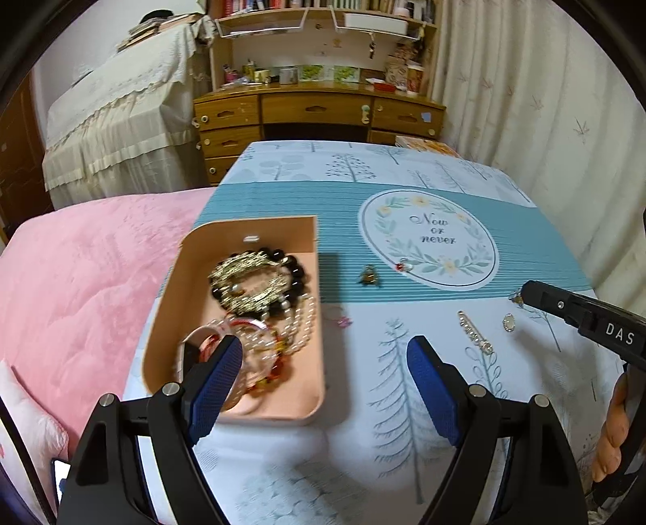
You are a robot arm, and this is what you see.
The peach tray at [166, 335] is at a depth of 17cm.
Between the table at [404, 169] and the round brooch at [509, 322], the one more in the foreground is the round brooch.
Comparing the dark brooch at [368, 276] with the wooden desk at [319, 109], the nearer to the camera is the dark brooch.
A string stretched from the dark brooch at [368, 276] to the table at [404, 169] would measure 30cm.
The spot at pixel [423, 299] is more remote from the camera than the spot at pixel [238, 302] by 3cm.
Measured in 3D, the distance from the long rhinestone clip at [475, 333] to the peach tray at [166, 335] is 28cm.
